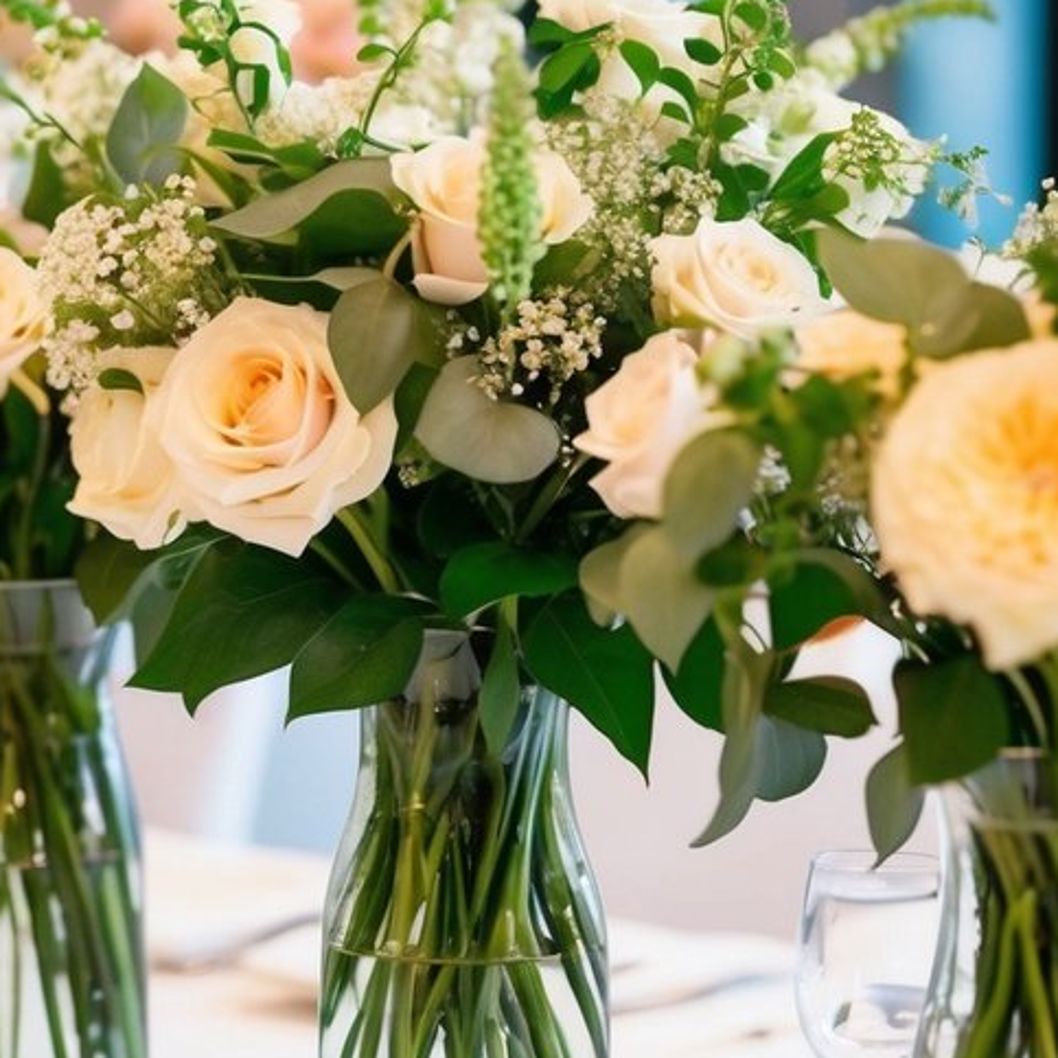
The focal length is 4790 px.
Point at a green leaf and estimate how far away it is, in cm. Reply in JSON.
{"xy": [237, 618], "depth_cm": 152.3}
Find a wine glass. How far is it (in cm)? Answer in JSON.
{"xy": [866, 967], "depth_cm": 156.8}
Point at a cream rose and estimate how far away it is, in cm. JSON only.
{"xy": [1043, 498], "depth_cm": 128.9}
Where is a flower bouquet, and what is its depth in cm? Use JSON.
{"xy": [434, 489], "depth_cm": 150.8}
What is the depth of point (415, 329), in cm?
146.5
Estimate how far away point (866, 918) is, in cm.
156.6
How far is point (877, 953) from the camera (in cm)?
156.6
